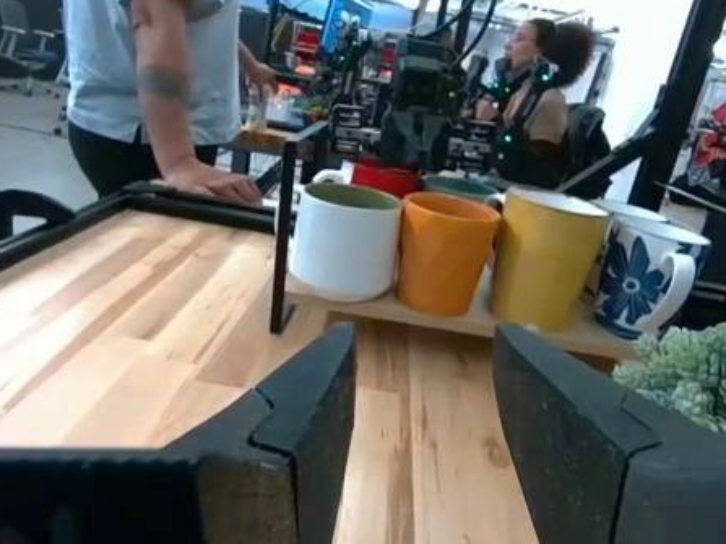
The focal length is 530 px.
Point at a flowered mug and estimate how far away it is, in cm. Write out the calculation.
Pixel: (656, 252)
Opposite edges: (601, 266), (687, 294)
Apparent size = sqrt((687 - 601)^2 + (294 - 266)^2) = 90 px
Real size ≈ 7.9 cm
Distance = focal length * real size / apparent size = 530 * 7.9 / 90 = 46.5 cm
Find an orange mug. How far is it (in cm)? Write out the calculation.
Pixel: (450, 224)
Opposite edges: (402, 246), (485, 263)
Apparent size = sqrt((485 - 402)^2 + (263 - 246)^2) = 85 px
Real size ≈ 7.6 cm
Distance = focal length * real size / apparent size = 530 * 7.6 / 85 = 47.4 cm
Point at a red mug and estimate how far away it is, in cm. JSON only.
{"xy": [388, 179], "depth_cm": 55.1}
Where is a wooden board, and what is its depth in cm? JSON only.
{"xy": [99, 346], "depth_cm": 42.7}
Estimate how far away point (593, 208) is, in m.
0.485
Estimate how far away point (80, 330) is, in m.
0.446
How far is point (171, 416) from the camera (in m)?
0.364
